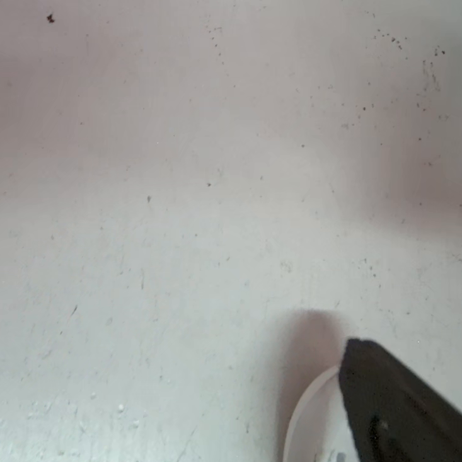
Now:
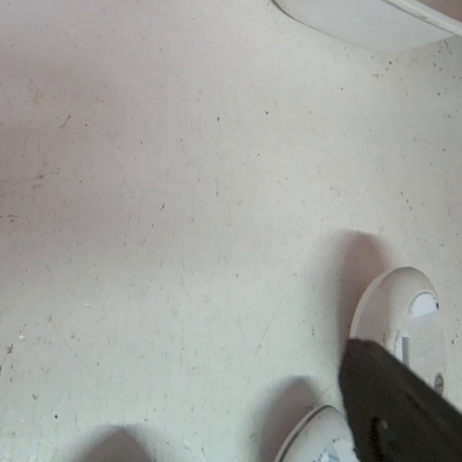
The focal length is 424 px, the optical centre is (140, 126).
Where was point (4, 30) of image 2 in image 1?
out of view
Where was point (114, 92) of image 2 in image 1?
[20, 182]
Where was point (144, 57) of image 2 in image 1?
[60, 135]
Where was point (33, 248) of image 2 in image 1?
out of view
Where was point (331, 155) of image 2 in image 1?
[284, 226]
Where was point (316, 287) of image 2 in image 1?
[255, 378]
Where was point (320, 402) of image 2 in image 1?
out of view
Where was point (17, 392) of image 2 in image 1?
out of view
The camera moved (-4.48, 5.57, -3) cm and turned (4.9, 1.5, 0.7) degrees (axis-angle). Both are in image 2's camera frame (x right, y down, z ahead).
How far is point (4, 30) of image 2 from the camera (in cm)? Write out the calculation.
Same point in image 1: out of view, so can't triangulate
Estimated depth ≈ 19.7 cm
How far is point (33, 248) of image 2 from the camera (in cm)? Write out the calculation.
Same point in image 1: out of view, so can't triangulate
Estimated depth ≈ 18.3 cm
